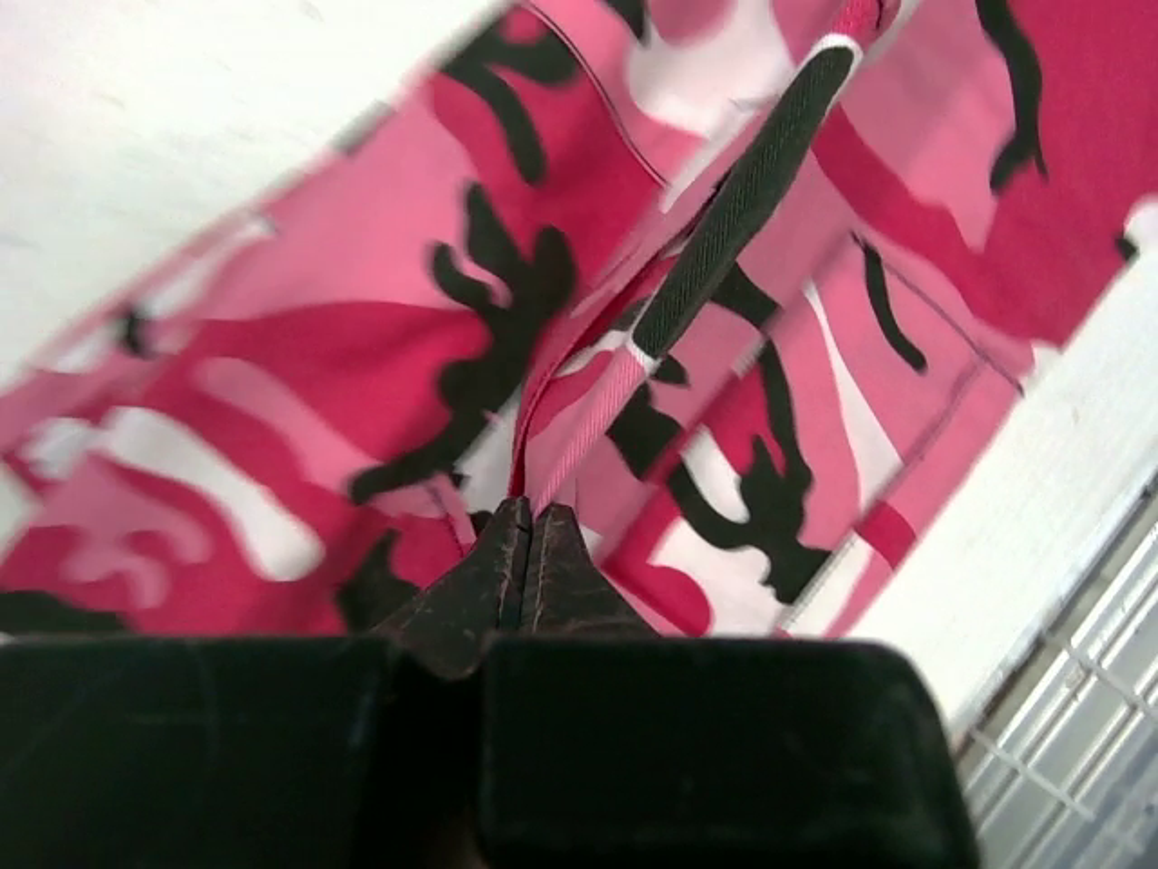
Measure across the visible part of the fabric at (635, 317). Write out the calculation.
Physical span ≈ 35.9 cm
Endpoints: (87, 317), (1082, 317)
Span in the image = 1082 − 87 = 995 px
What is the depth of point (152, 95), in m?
0.23
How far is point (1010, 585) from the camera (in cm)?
28.7
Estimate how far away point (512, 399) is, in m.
0.26
